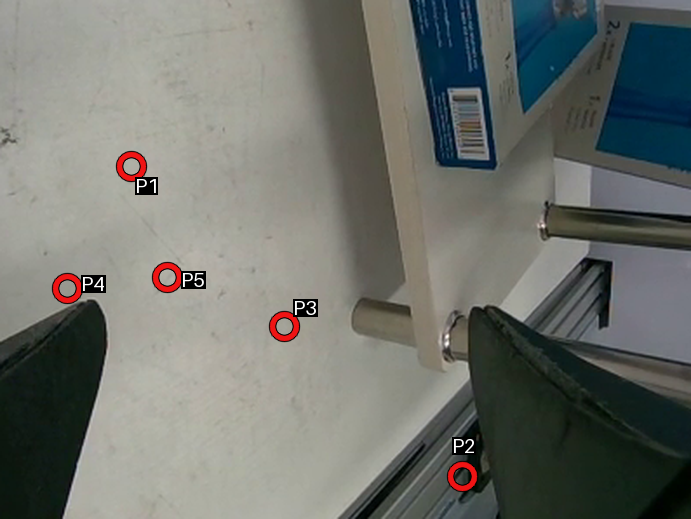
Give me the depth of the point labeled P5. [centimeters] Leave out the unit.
30.6
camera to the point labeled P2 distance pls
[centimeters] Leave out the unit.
62.5
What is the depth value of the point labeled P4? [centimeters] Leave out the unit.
26.3
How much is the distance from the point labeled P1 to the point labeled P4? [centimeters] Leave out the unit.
5.7
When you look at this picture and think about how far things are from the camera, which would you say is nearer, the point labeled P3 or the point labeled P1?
point labeled P1
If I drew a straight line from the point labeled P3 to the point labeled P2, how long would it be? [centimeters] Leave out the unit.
32.3
